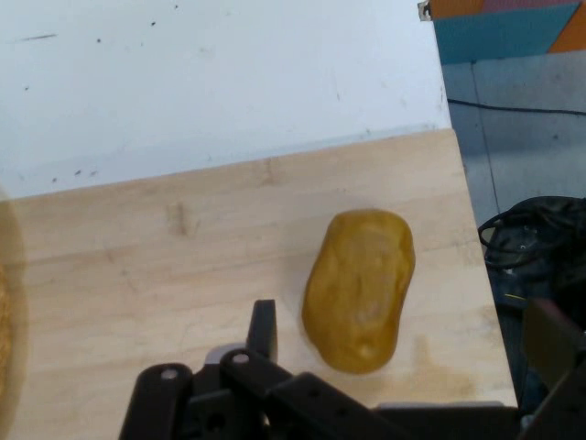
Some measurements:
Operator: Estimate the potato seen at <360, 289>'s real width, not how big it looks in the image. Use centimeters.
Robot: 5.4
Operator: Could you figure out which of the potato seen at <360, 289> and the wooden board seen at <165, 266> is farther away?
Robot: wooden board
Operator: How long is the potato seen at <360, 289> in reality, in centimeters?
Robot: 9.3
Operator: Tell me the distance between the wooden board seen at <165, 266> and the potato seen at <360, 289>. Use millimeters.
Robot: 136
